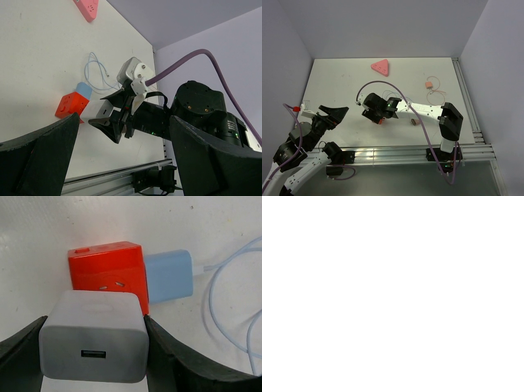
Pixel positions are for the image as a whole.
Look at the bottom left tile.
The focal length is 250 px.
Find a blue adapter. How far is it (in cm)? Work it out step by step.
Location: (168, 275)
Edge pixels: (167, 252), (172, 298)
Apparent span = √((172 - 167)² + (298 - 252)²) = 46 px
Physical span ≈ 4.2 cm
Depth = focal length × physical span / apparent span = 250 × 4.2 / 46 = 22.8 cm
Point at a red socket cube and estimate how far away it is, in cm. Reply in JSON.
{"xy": [108, 271], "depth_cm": 19.3}
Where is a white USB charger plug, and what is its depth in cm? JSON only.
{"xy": [94, 350], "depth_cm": 12.0}
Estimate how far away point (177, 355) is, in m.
0.087
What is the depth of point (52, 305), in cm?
25.5
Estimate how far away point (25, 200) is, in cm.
22.7
